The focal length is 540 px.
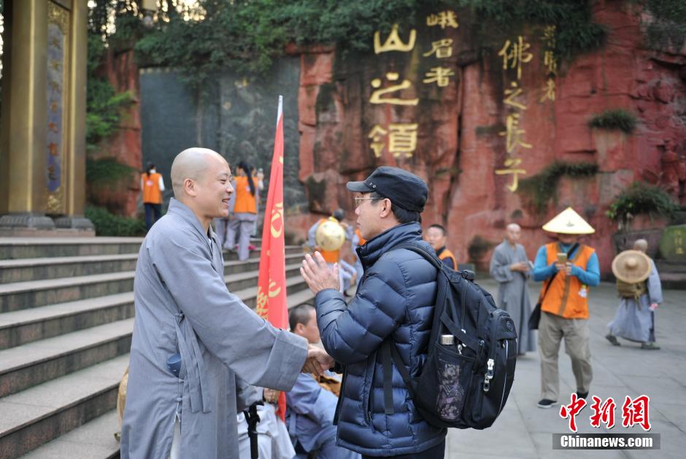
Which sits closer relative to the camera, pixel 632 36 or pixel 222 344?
pixel 222 344

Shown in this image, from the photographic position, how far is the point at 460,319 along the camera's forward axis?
2.05m

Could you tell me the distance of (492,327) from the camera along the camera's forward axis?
2.04m

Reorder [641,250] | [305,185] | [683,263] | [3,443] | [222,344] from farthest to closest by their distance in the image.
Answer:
[305,185], [683,263], [641,250], [3,443], [222,344]

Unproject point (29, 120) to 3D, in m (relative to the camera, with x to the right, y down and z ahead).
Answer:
(-4.99, -1.74, 8.55)

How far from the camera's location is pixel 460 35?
14281 mm

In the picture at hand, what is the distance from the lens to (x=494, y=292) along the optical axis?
40.0ft

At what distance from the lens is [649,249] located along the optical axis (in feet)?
43.2

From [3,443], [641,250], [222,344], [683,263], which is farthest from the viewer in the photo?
[683,263]

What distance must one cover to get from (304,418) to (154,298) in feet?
5.76

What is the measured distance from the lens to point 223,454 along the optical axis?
7.25ft

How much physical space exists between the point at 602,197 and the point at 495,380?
525 inches

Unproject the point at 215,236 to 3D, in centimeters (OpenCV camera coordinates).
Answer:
(-57, 3, 239)

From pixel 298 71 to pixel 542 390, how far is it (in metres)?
12.4

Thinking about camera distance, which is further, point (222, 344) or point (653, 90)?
point (653, 90)

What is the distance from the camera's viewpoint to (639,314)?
24.3 feet

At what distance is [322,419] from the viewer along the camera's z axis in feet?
11.3

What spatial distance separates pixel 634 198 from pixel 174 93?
1295cm

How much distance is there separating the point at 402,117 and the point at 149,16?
677 cm

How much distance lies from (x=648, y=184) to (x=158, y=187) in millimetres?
12055

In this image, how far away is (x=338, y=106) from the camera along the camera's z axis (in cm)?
1510

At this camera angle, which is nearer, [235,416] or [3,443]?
[235,416]

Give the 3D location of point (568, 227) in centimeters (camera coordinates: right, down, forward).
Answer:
(213, -2, 507)
